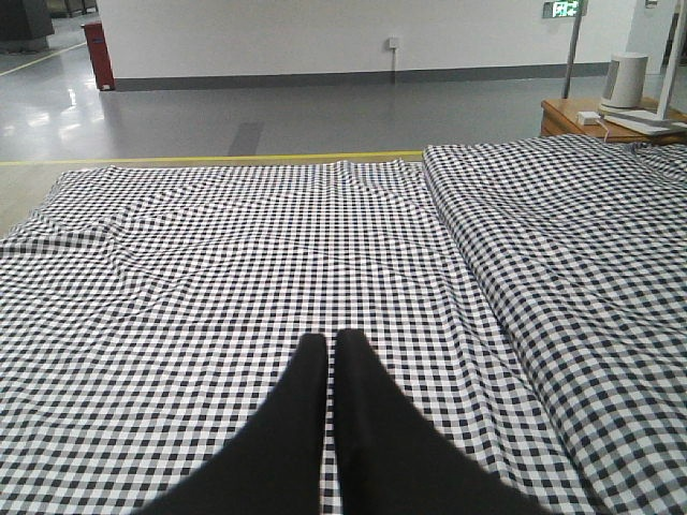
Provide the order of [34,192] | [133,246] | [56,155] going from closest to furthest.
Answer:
[133,246], [34,192], [56,155]

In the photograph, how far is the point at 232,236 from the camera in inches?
45.36

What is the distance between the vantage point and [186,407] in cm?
71.3

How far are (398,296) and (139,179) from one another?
34.65 inches

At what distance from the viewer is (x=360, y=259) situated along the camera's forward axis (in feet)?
3.436

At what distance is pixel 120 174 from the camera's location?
1509mm

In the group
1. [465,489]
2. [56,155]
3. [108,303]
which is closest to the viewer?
[465,489]

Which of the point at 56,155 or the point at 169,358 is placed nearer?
the point at 169,358

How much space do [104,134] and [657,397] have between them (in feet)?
12.211

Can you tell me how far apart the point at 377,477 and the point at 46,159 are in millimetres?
3636

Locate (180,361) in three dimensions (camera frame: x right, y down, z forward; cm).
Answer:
(-22.4, 18.6, 79.6)

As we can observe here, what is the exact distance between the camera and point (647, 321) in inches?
28.52

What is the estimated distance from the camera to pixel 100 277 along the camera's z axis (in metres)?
1.018

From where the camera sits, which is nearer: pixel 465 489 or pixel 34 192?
pixel 465 489

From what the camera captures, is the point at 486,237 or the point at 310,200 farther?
the point at 310,200

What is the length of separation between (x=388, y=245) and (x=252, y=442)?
103.0 cm

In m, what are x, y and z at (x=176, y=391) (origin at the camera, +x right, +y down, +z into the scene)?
(-0.214, 0.214, 0.742)

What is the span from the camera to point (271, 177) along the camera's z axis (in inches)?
57.41

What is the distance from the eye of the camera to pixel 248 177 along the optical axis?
1.463 meters

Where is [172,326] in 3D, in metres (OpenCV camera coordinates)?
(-0.260, 0.147, 0.873)

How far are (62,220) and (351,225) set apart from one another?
666 mm

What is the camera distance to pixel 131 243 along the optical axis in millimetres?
1135

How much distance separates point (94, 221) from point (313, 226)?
503mm
